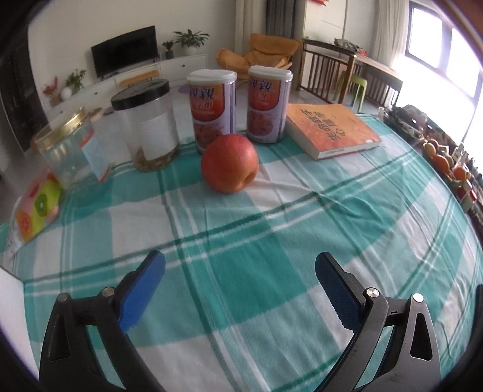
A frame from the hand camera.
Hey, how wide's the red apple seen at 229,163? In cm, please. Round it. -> Probably around 6 centimeters.
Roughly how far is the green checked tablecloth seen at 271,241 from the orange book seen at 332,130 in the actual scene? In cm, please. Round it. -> I'd say 24 centimeters.
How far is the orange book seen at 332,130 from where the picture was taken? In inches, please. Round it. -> Maybe 11 inches.
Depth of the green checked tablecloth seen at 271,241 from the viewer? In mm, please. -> 186 millimeters from the camera.
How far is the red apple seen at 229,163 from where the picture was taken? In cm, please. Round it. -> Maybe 19 centimeters.
